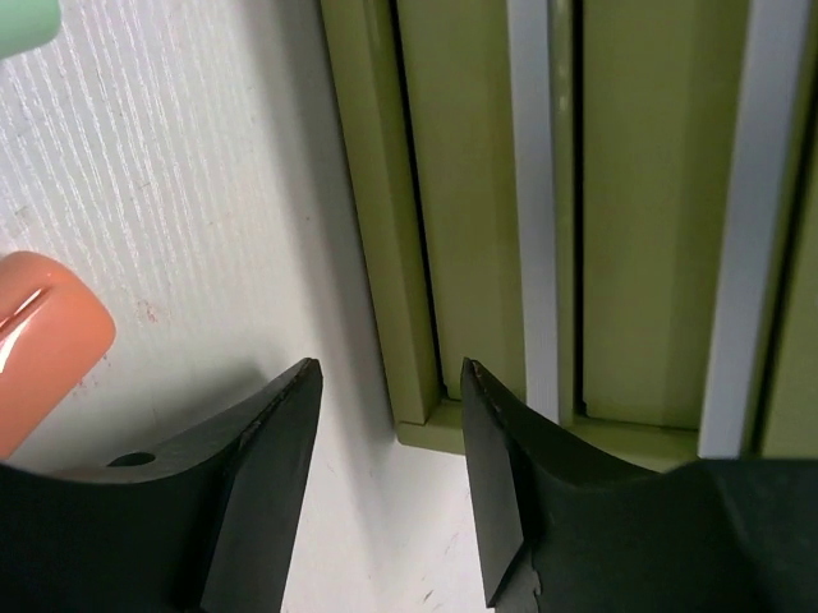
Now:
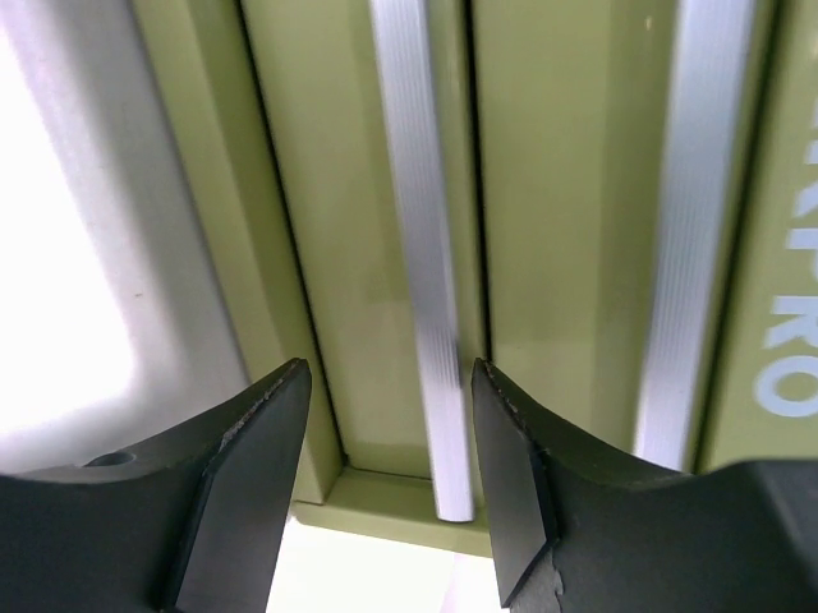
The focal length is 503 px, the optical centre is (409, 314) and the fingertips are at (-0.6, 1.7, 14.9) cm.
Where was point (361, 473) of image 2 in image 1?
[455, 403]
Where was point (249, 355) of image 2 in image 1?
[377, 291]
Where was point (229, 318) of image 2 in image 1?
[363, 260]
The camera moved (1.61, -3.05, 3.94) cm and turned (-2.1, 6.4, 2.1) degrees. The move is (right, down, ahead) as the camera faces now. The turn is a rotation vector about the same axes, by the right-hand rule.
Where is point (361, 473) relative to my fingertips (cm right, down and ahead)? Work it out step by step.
In image 1: (455, 403)
Lens distortion: small
With the camera's turn undone = (455, 403) rotated by (2.1, -6.4, -2.1) degrees = (401, 383)
Shift in y = 383 − 473 = -90 px
Pixels from centre = 383 − 314 = 69 px
Depth = (focal length × move down − pixels from centre × move ahead) / shift = (503 × (-3.05) − 69 × 3.94) / (-90) = (-1534.15 − 271.86) / (-90) = -1806.01 / (-90) = 20.1 cm
Right of the camera = (x − centre x) × depth / focal length = (361 − 409) × 20.1 / 503 = -1.9 cm
Down from the camera = (y − centre y) × depth / focal length = (473 − 314) × 20.1 / 503 = 6.4 cm
From the fingertips = (right, down, depth) − fingertips = (-1.9, 6.4, 20.1) − (-0.6, 1.7, 14.9) = (-1.3, 4.7, 5.2) cm
Between the fingers? no
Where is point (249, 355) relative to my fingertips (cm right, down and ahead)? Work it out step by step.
In image 1: (377, 291)
Lens distortion: small
With the camera's turn undone = (377, 291) rotated by (2.1, -6.4, -2.1) degrees = (319, 274)
Shift in y = 274 − 355 = -81 px
Pixels from centre = 274 − 314 = -40 px
Depth = (focal length × move down − pixels from centre × move ahead) / shift = (503 × (-3.05) − (-40) × 3.94) / (-81) = (-1534.15 − (-157.6)) / (-81) = -1376.55 / (-81) = 17.0 cm
Right of the camera = (x − centre x) × depth / focal length = (249 − 409) × 17.0 / 503 = -5.4 cm
Down from the camera = (y − centre y) × depth / focal length = (355 − 314) × 17.0 / 503 = 1.4 cm
From the fingertips = (right, down, depth) − fingertips = (-5.4, 1.4, 17.0) − (-0.6, 1.7, 14.9) = (-4.8, -0.3, 2.1) cm
Between the fingers? maybe
